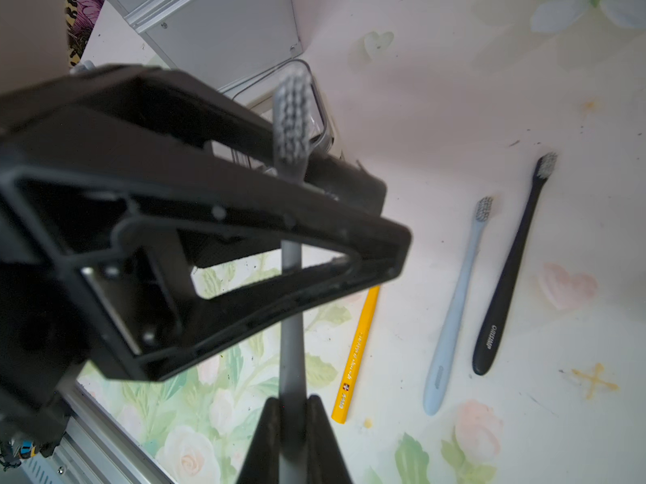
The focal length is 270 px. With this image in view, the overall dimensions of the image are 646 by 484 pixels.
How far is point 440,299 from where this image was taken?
265 mm

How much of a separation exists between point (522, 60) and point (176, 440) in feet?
1.741

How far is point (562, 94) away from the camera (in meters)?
0.277

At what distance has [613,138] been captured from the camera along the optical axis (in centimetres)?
26.1

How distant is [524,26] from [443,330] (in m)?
0.285

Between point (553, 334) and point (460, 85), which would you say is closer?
point (553, 334)

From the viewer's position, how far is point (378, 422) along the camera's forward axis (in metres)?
0.256

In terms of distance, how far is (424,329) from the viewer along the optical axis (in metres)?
0.262

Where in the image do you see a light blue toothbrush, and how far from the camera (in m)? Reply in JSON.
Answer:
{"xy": [456, 301], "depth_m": 0.260}

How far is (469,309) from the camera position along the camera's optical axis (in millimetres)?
258

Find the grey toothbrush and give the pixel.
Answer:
(291, 343)

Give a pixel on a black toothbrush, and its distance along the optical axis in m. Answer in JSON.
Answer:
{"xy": [510, 268], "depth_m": 0.253}

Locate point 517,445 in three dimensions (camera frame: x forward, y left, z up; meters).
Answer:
(0.230, -0.153, -0.152)

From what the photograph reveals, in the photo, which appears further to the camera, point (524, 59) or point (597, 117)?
point (524, 59)

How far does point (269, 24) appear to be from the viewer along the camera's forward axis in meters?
0.314

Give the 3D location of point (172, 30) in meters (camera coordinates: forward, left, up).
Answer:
(0.287, 0.166, 0.216)

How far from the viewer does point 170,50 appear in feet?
1.004

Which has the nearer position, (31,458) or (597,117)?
(597,117)

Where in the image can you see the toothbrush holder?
(323, 117)

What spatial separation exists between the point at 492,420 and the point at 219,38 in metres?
0.449

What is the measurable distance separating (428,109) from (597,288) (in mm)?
206
